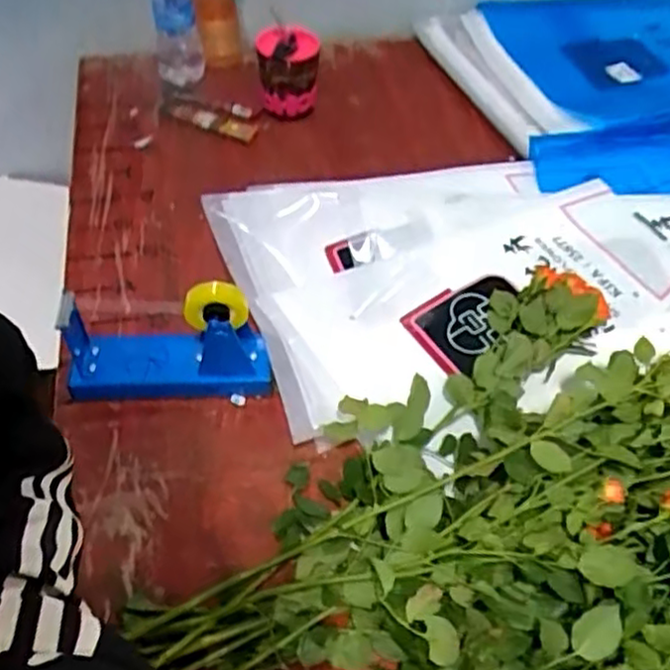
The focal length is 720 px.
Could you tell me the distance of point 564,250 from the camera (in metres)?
0.84

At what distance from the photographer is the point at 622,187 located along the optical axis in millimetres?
907

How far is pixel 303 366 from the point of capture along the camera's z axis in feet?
2.43

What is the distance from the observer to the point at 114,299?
2.678ft

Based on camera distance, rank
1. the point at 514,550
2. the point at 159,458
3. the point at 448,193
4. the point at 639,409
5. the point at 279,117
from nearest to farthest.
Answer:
1. the point at 514,550
2. the point at 639,409
3. the point at 159,458
4. the point at 448,193
5. the point at 279,117

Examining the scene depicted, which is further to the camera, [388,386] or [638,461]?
[388,386]

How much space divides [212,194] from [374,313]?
0.911ft

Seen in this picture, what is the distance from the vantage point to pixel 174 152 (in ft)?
3.23

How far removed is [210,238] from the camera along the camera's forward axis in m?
0.88

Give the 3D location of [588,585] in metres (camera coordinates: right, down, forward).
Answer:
(0.202, 0.200, 0.572)

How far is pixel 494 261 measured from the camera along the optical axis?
842 millimetres

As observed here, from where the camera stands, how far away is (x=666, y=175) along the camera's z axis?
3.072ft

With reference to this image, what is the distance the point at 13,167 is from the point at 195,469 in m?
0.85

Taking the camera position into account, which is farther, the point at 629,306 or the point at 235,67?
the point at 235,67

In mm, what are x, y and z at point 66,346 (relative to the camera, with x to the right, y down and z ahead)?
(-261, 11, 697)

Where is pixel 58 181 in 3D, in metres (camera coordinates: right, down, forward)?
(-0.491, -0.272, 1.274)

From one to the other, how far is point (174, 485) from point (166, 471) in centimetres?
1.9

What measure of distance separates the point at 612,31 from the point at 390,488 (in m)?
0.88

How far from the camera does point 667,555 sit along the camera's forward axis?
604 millimetres

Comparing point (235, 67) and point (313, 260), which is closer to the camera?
point (313, 260)

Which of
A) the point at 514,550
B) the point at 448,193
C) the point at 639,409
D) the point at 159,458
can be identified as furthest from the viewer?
the point at 448,193

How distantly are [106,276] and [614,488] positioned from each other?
1.935 ft

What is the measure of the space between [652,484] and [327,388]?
0.32 meters
